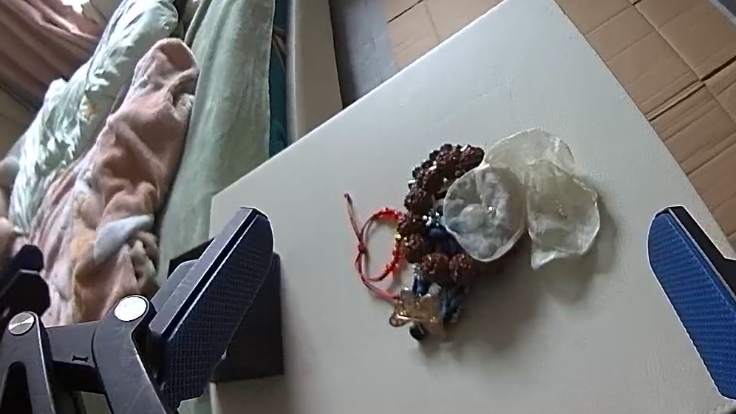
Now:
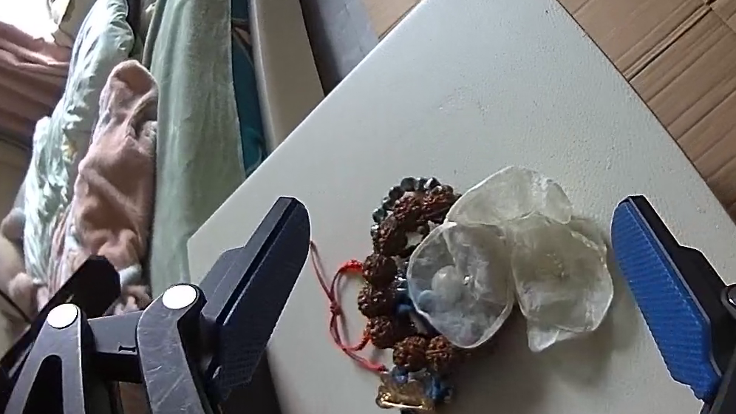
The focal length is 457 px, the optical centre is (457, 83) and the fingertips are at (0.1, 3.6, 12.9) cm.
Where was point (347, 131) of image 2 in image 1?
[389, 115]
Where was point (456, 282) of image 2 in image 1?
[480, 213]
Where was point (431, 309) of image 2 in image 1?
[458, 230]
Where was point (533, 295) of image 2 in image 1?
[540, 221]
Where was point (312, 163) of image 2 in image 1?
[351, 138]
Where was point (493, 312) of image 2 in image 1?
[507, 235]
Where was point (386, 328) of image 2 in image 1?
[419, 243]
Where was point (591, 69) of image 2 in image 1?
[607, 85]
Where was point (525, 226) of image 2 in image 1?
[539, 173]
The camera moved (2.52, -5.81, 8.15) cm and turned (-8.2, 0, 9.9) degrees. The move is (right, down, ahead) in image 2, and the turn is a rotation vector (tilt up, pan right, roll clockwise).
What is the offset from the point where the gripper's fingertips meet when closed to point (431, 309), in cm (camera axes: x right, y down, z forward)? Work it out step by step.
In image 1: (458, 230)
Lens distortion: too large to triangulate
Estimated depth ≈ 19.8 cm
Right of the camera ≈ -1.2 cm
Down from the camera ≈ 10.8 cm
From the fingertips = (right, down, depth) - fingertips = (-1.2, 10.8, 19.8) - (0.1, 3.6, 12.9) = (-1.3, 7.2, 6.9) cm
Would closing now pinch that exact spot? no
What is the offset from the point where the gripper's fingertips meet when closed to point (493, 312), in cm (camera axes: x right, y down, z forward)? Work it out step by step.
In image 1: (507, 235)
Lens distortion: too large to triangulate
Estimated depth ≈ 18.9 cm
Right of the camera ≈ 1.7 cm
Down from the camera ≈ 10.5 cm
From the fingertips = (right, down, depth) - fingertips = (1.7, 10.5, 18.9) - (0.1, 3.6, 12.9) = (1.6, 6.9, 6.0) cm
Would closing now pinch that exact spot? no
